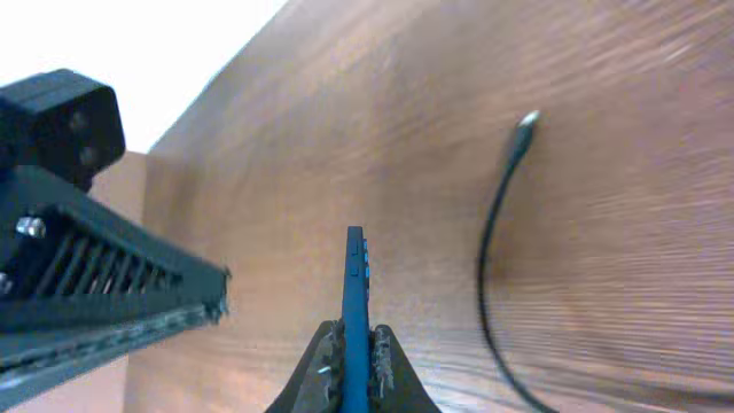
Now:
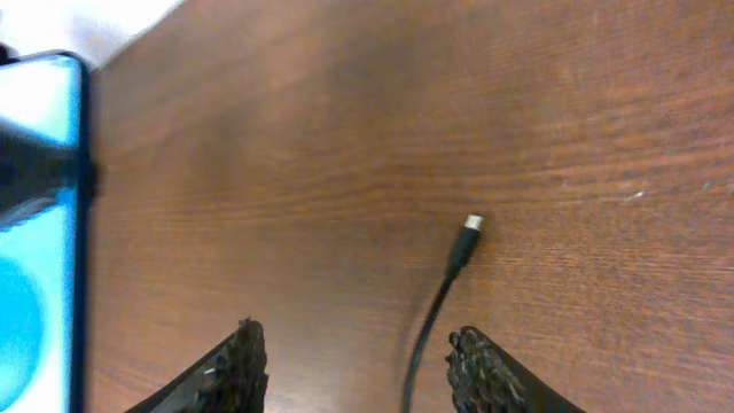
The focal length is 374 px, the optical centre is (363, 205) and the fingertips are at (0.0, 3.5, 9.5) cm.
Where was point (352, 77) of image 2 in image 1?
[411, 38]
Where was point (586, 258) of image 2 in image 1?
[635, 121]
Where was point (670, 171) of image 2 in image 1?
[706, 24]
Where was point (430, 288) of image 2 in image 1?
[492, 189]
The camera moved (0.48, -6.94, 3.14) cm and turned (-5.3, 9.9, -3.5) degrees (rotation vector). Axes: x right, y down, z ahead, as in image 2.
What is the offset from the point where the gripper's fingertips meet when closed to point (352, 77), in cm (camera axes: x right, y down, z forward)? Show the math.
Match in image 1: (411, 38)
Lens distortion: small
With the camera's turn undone = (411, 38) rotated by (5.3, -9.9, 3.5) degrees = (358, -2)
Shift in y = -2 - 77 = -79 px
Pixels from centre = -2 - 205 = -207 px
Depth = (focal length × move down - pixels from centre × move ahead) / shift = (374 × (-6.94) - (-207) × 3.14) / (-79) = (-2595.56 - (-649.98)) / (-79) = -1945.58 / (-79) = 24.6 cm
Right of the camera = (x - centre x) × depth / focal length = (352 - 363) × 24.6 / 374 = -0.7 cm
Down from the camera = (y - centre y) × depth / focal length = (77 - 205) × 24.6 / 374 = -8.4 cm
Offset = (right, down, depth) - fingertips = (-0.7, -8.4, 24.6) - (0.0, 3.5, 9.5) = (-0.7, -11.9, 15.1) cm
Is that point where the fingertips would close? no
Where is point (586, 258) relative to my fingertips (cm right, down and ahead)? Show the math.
Match in image 1: (635, 121)
Lens distortion: small
With the camera's turn undone = (635, 121) rotated by (5.3, -9.9, 3.5) degrees = (556, 108)
Shift in y = 108 - 258 = -150 px
Pixels from centre = 108 - 205 = -97 px
Depth = (focal length × move down - pixels from centre × move ahead) / shift = (374 × (-6.94) - (-97) × 3.14) / (-150) = (-2595.56 - (-304.58)) / (-150) = -2290.98 / (-150) = 15.3 cm
Right of the camera = (x - centre x) × depth / focal length = (586 - 363) × 15.3 / 374 = 9.1 cm
Down from the camera = (y - centre y) × depth / focal length = (258 - 205) × 15.3 / 374 = 2.2 cm
Offset = (right, down, depth) - fingertips = (9.1, 2.2, 15.3) - (0.0, 3.5, 9.5) = (9.1, -1.3, 5.8) cm
Is that point where the fingertips would close? no
